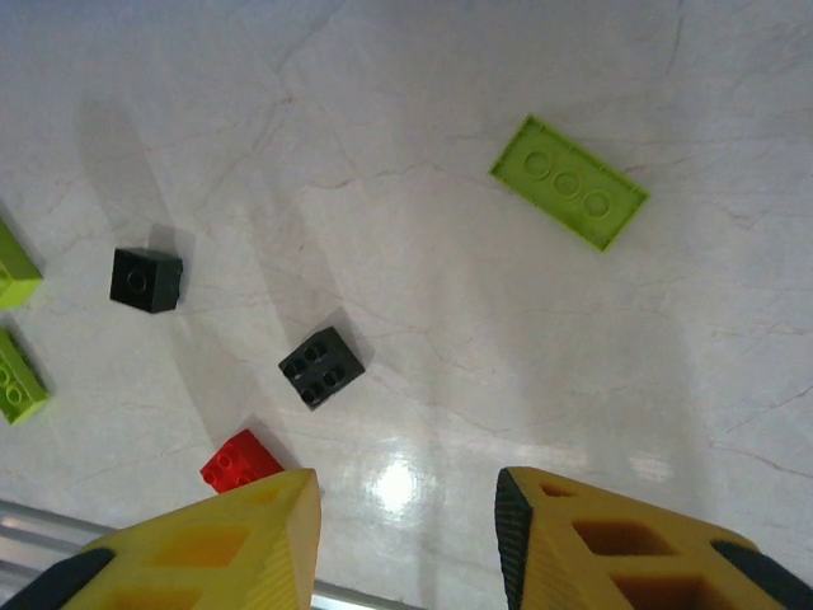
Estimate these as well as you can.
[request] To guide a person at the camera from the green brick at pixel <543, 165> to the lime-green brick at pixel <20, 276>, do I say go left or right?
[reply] left
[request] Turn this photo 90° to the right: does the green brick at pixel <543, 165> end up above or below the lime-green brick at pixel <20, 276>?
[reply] below
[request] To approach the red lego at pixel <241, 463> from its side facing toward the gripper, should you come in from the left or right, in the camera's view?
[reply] right
